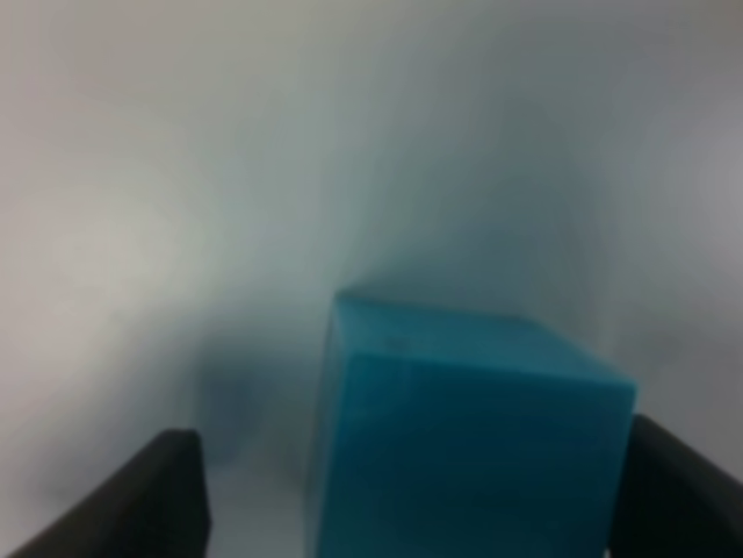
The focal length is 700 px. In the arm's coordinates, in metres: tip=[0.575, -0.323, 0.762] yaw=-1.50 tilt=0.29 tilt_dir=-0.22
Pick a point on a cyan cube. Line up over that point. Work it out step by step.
Cyan cube: at (463, 429)
Where the gripper would land: (396, 463)
Error right in the picture ~ 0.006 m
Error up in the picture ~ 0.015 m
Picture right, in the arm's axes = (cos(yaw), sin(yaw)) = (cos(-1.50), sin(-1.50)) = (0.071, -0.997)
Picture up, in the arm's axes = (-sin(yaw), cos(yaw)) = (0.997, 0.071)
Move = error right * picture right + error up * picture up = 0.006 * (0.071, -0.997) + 0.015 * (0.997, 0.071) = (0.015, -0.005) m
Goal = tip + move = (0.575, -0.323) + (0.015, -0.005) = (0.590, -0.328) m
Length of the move = sqrt(0.015**2 + (-0.005)**2) = 0.016 m
Lined up already (within 0.02 m)? 0.016 < 0.02, so yes
